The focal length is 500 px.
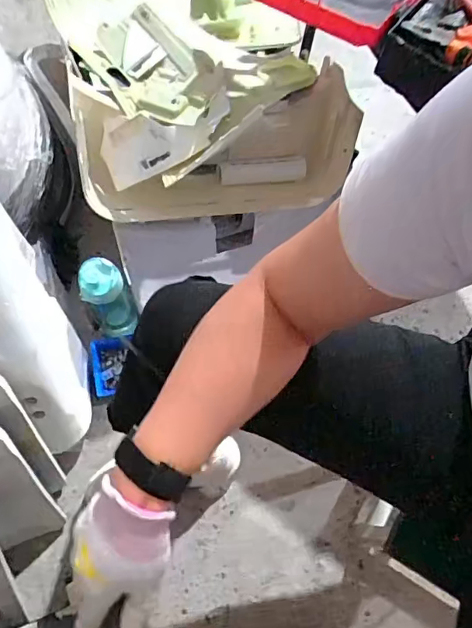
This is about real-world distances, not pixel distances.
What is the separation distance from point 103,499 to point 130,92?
0.687 metres

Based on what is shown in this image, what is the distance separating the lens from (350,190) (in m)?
0.318

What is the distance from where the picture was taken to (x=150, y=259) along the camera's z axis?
3.284 ft

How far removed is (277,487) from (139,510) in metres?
0.591

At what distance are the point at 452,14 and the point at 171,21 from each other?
77.4 centimetres

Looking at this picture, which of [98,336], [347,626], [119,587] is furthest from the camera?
[98,336]

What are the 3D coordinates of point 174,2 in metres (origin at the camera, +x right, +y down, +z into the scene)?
(-0.153, -0.773, 1.233)

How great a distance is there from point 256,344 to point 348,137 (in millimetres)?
633

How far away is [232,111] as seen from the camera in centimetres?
82.4

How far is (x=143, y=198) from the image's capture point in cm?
84.3

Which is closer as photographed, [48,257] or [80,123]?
[80,123]

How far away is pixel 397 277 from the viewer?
0.302 meters

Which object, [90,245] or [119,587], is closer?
[119,587]

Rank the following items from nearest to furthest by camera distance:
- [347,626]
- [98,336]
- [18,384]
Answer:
[18,384], [347,626], [98,336]

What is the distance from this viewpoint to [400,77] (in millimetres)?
642

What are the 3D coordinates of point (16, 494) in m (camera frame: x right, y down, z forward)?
(-0.334, 0.275, 0.756)

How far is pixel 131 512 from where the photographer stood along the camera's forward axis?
15.00 inches

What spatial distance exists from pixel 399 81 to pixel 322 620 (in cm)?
84.8

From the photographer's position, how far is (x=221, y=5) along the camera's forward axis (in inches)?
45.07

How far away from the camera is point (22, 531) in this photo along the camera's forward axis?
33.37 inches

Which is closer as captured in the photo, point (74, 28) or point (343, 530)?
point (343, 530)

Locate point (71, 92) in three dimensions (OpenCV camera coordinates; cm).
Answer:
(-26.8, -36.1, 81.1)

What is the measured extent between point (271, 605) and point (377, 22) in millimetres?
910
